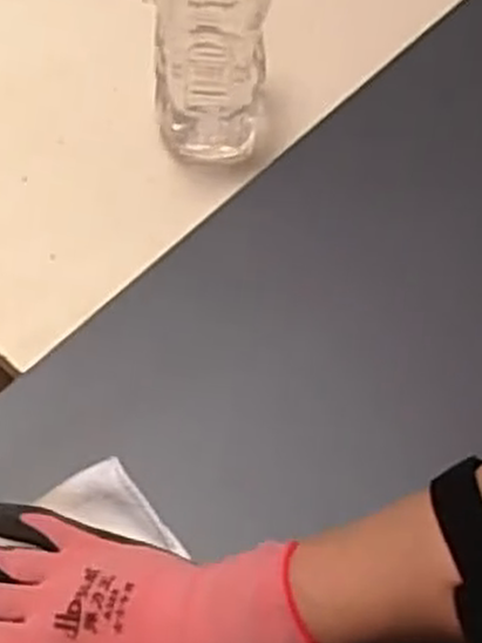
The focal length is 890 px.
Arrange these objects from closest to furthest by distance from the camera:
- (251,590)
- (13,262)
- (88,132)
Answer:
(251,590) < (13,262) < (88,132)

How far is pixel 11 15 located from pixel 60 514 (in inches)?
16.97

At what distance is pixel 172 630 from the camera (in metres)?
0.379

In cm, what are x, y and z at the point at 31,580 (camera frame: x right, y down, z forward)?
(-10.1, 12.4, 42.1)

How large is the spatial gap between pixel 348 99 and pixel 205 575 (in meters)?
0.388

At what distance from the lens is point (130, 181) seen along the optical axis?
625mm

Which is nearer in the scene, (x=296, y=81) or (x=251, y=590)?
(x=251, y=590)

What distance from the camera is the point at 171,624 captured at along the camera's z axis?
1.248 feet

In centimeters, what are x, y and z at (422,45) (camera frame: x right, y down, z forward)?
(13.9, -21.3, 70.5)

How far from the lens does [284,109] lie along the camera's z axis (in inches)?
26.73

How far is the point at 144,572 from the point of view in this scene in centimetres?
40.9

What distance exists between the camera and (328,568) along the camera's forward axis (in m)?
0.367

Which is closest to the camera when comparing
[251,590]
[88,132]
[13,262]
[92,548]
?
[251,590]

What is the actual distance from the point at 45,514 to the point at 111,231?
22.8cm

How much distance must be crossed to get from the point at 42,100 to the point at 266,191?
0.616 ft

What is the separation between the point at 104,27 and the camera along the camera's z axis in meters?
0.718

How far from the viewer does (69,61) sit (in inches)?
27.37

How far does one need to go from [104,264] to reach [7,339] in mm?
87

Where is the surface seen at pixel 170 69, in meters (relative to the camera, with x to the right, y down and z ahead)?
(-0.051, -0.179, 0.636)

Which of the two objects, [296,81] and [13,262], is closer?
[13,262]

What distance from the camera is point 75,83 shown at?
2.244 ft

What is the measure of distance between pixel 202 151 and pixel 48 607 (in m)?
0.341

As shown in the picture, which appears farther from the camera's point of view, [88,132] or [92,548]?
[88,132]
